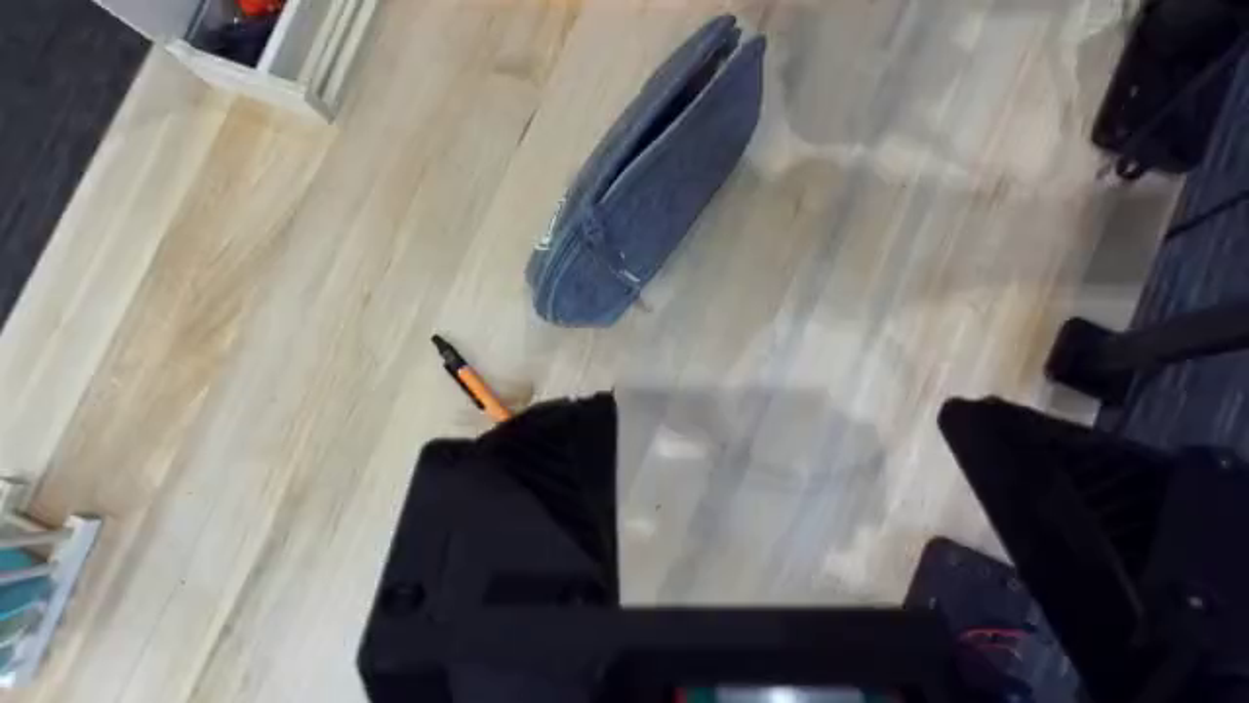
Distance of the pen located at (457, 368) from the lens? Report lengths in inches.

Approximately 20.0 in.

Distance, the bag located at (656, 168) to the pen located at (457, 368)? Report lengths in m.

Approximately 0.199 m.

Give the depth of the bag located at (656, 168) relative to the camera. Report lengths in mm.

Approximately 438 mm.

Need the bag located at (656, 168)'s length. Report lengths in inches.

Approximately 8.5 in.

